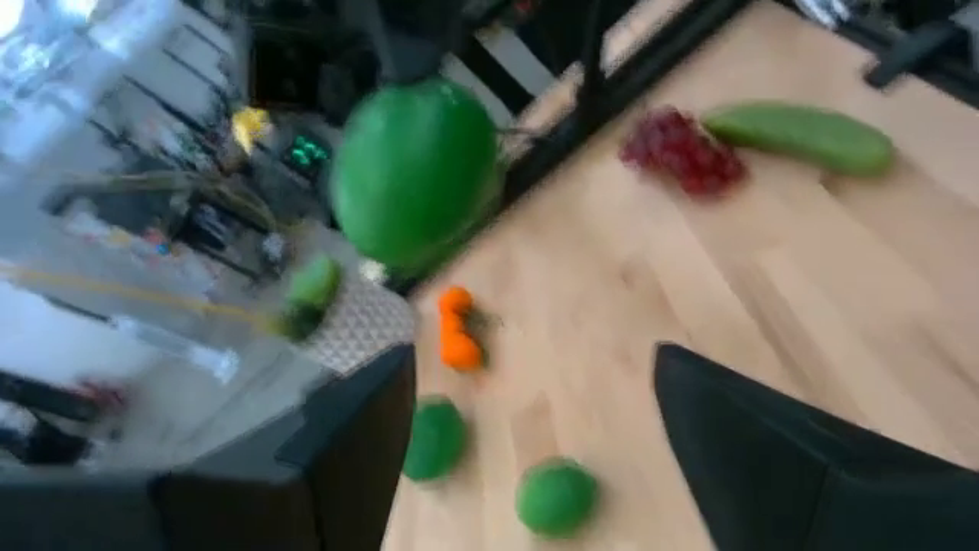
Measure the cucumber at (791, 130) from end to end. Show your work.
Real size ≈ 14.9 cm
Endpoints: (716, 110), (893, 158)
Size in pixels = √((893 - 716)² + (158 - 110)²) = 183 px
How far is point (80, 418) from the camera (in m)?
4.89
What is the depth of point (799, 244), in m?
0.36
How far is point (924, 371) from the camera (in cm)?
27.6
